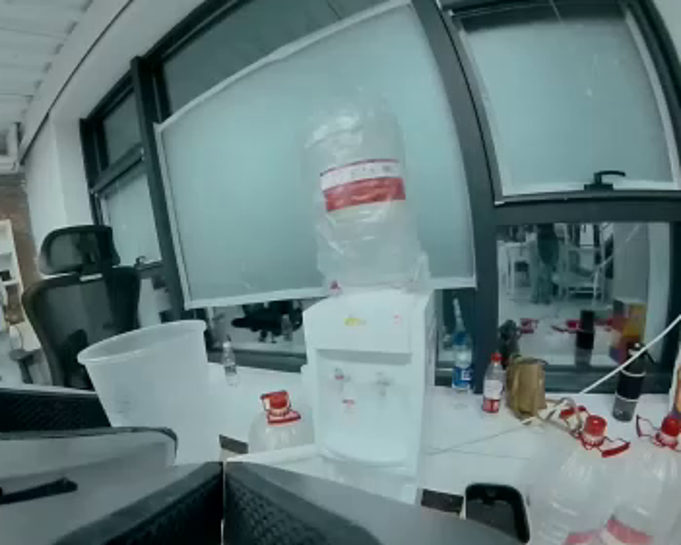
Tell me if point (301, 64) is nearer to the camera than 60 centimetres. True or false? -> false
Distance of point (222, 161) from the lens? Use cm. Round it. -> 152
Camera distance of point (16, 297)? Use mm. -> 1656
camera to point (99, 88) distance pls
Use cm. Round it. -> 167
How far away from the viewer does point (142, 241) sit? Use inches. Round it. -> 72
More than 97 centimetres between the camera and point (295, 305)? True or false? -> true
